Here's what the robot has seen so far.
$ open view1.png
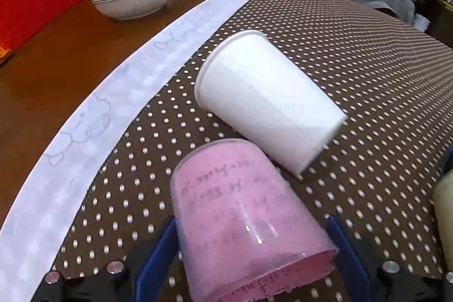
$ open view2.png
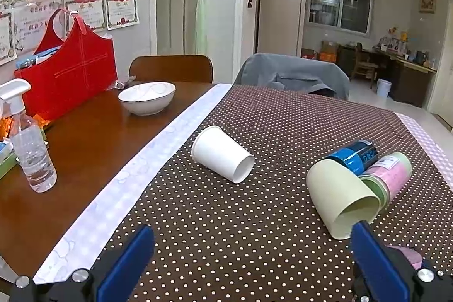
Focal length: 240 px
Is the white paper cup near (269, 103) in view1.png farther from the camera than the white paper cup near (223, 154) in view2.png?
no
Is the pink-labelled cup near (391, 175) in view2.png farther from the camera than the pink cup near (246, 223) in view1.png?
yes
